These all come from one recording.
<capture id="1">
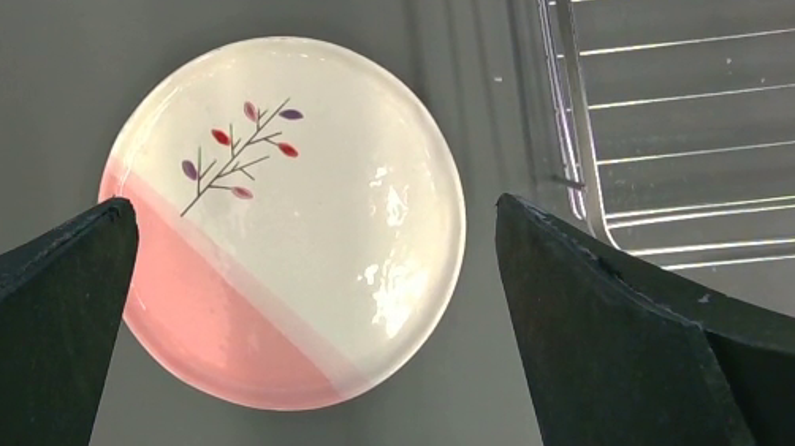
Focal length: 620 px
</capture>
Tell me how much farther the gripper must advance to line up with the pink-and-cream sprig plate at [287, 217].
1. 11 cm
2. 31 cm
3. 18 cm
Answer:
1.
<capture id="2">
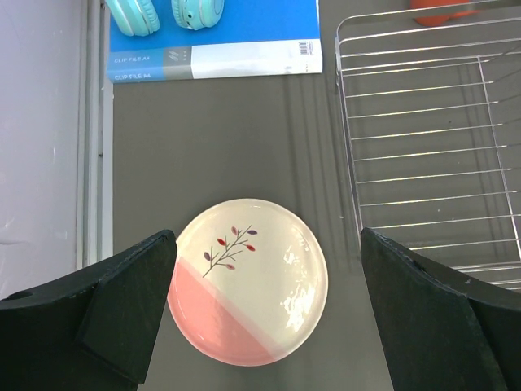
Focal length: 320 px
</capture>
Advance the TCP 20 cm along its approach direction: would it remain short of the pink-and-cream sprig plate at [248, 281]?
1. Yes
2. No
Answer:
2.
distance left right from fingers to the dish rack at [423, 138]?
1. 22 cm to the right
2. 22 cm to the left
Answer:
1.
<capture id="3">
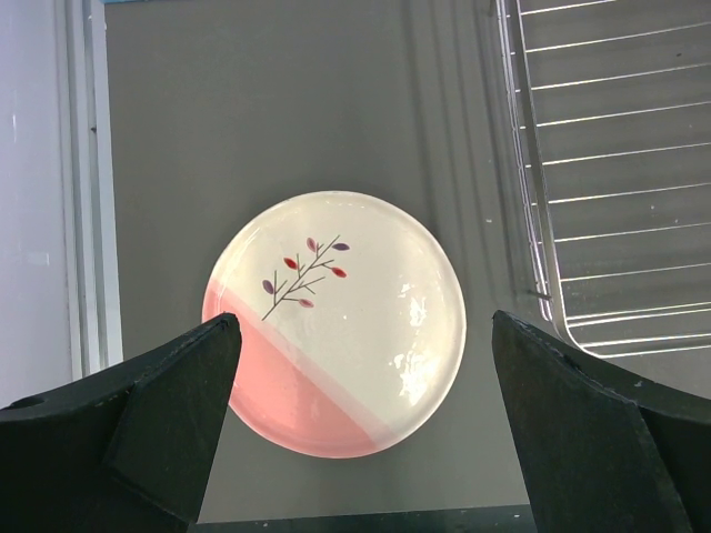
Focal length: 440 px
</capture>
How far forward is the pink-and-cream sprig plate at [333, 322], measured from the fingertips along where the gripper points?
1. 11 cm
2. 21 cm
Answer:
1.
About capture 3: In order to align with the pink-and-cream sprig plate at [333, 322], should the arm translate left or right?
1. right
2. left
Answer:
2.
